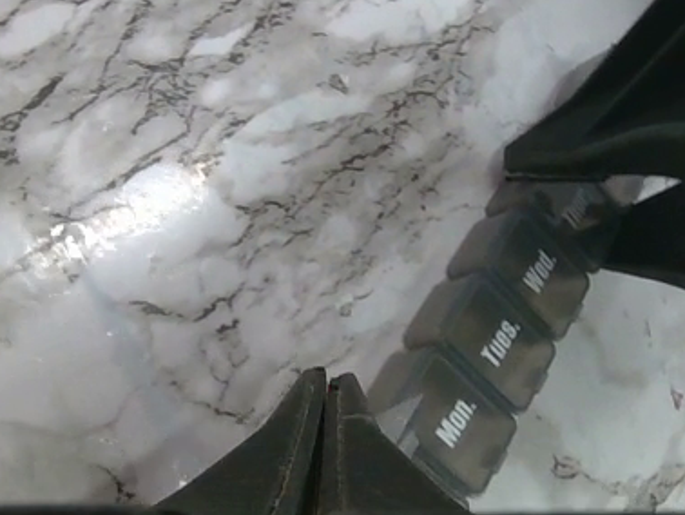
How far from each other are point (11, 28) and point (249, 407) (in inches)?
4.42

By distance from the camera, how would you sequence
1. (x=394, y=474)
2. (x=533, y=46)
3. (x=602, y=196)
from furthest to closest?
1. (x=533, y=46)
2. (x=602, y=196)
3. (x=394, y=474)

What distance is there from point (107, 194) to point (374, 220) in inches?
3.13

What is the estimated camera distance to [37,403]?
16.6 centimetres

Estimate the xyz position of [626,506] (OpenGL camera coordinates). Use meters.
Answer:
(0.105, -0.092, -0.255)

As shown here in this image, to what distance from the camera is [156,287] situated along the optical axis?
0.18 m

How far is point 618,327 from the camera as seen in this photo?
0.27m

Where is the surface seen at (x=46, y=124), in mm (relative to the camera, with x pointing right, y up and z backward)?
(-73, 33, -178)

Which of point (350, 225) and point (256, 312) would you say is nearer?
point (256, 312)

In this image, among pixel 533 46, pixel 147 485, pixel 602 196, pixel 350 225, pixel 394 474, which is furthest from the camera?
pixel 533 46

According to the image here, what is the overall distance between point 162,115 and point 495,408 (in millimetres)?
124

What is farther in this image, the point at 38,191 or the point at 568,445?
the point at 568,445

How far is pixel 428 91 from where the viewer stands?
24.1cm

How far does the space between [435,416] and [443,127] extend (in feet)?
0.33

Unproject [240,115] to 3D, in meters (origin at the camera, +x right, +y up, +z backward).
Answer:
(-0.029, 0.040, -0.204)

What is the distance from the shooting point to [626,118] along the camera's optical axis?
0.647ft

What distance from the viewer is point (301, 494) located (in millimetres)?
102

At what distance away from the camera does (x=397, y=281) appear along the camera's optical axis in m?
0.22

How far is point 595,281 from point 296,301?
4.94 inches

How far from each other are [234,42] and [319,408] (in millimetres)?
120

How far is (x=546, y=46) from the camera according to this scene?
273mm

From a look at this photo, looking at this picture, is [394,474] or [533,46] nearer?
[394,474]

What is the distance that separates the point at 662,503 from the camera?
0.27 metres
